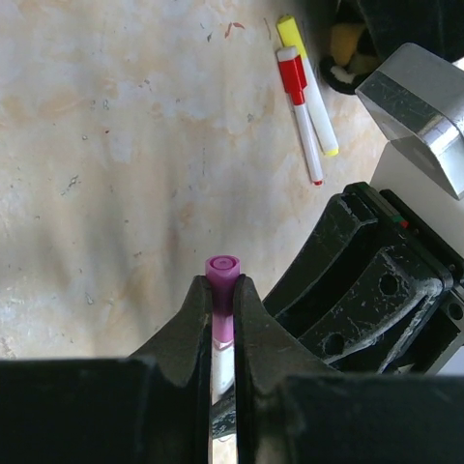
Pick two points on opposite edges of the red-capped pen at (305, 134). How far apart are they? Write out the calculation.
Physical size ≈ 10.9 cm
Endpoints: (287, 48), (316, 185)
Size in pixels = sqrt((316 - 287)^2 + (185 - 48)^2) = 140 px
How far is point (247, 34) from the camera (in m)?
0.26
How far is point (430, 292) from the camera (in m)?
0.14
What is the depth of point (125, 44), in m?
0.19
